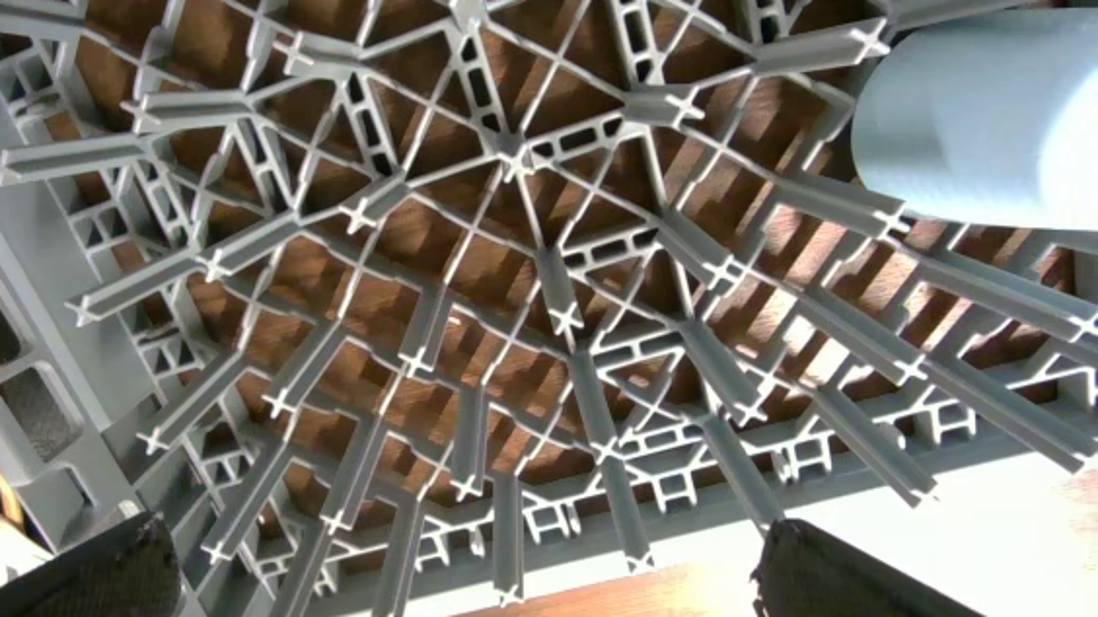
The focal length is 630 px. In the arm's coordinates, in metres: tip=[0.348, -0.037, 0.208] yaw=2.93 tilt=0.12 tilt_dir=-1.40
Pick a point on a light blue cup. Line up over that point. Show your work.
Light blue cup: at (974, 127)
Spot straight below the gripper: (492, 251)
Offset right in the picture ≈ 0.153 m
Offset up in the picture ≈ 0.059 m
Picture right, in the arm's axes = (cos(yaw), sin(yaw)) = (cos(2.93), sin(2.93)) = (-0.978, 0.210)
Picture up, in the arm's axes = (-sin(yaw), cos(yaw)) = (-0.210, -0.978)
Move = offset right × picture right + offset up × picture up = 0.153 × (-0.978, 0.210) + 0.059 × (-0.210, -0.978) = (-0.162, -0.026) m
Goal = tip + move = (0.348, -0.037) + (-0.162, -0.026) = (0.186, -0.063) m
Length of the move = √((-0.162)² + (-0.026)²) = 0.164 m
Lined up before the move (within 0.02 m)? 0.164 ≥ 0.02, so no
